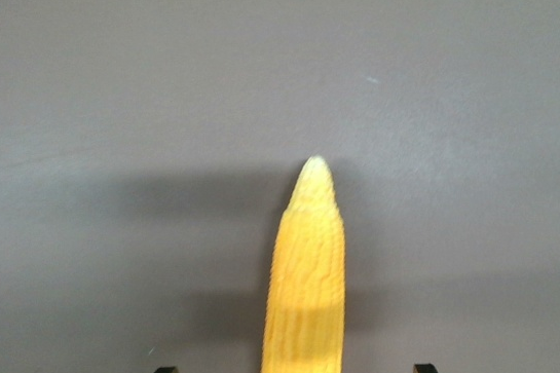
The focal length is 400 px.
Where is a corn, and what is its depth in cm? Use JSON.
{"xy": [304, 326], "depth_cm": 22.5}
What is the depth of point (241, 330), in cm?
27.0
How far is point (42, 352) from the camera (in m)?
0.268
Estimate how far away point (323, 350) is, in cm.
23.0
